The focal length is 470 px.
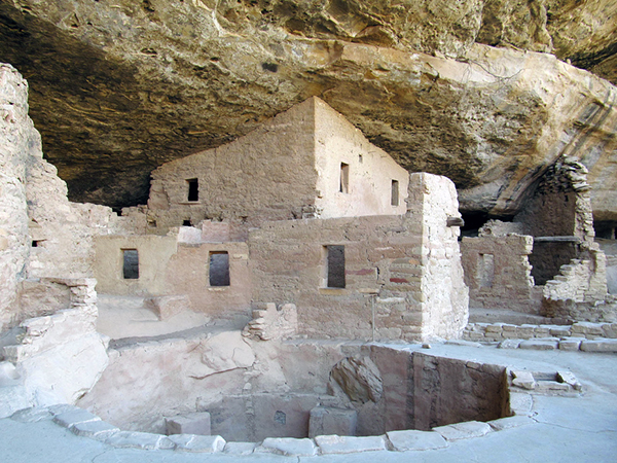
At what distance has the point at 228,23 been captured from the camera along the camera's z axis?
6908mm

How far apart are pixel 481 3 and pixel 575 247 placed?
6.90 meters

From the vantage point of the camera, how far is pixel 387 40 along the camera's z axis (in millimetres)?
8164

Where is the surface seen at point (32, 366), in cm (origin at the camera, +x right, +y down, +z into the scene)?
(-263, 129, 444)

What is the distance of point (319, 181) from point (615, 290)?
9.35 meters

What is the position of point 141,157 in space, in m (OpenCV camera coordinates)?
(-3.76, -1.65, 10.54)

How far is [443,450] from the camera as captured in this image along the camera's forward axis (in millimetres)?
3380

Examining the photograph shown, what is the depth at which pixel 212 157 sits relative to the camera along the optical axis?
10.2 meters

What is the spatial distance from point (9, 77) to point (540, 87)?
9.47m

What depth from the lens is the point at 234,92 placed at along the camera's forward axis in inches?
331

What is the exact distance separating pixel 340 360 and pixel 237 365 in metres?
1.55

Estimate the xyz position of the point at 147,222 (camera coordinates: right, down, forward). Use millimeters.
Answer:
(-3588, -195, 10462)

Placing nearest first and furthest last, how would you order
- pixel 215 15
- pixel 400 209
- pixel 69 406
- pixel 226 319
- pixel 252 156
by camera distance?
1. pixel 69 406
2. pixel 215 15
3. pixel 226 319
4. pixel 252 156
5. pixel 400 209

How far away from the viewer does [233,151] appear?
9.94 metres

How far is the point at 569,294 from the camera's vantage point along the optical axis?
10927 millimetres

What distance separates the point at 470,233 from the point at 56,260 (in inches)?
506

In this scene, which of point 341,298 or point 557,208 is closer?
point 341,298

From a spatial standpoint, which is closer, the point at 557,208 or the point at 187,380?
the point at 187,380

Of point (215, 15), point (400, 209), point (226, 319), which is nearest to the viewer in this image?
point (215, 15)

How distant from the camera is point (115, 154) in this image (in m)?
10.3

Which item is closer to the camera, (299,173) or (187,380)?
(187,380)

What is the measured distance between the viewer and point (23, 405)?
389 centimetres

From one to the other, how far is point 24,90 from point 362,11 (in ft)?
16.4
